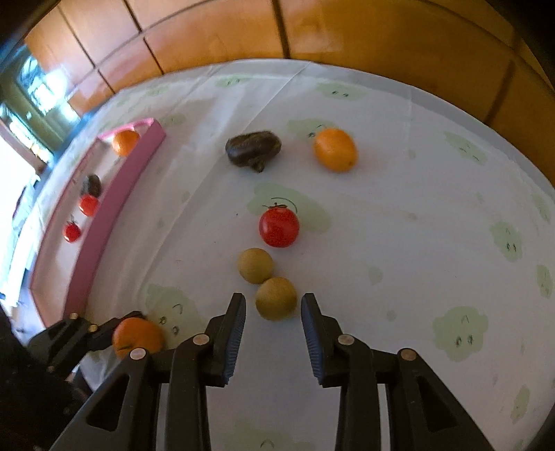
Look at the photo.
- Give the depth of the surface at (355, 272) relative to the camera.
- 13.9 centimeters
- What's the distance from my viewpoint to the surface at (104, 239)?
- 17.9 centimeters
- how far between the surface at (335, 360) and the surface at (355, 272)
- 7.9 centimeters
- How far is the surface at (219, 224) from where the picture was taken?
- 16.9 centimeters
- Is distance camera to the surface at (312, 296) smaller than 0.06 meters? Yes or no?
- no
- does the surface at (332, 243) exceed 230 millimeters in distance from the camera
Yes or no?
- no
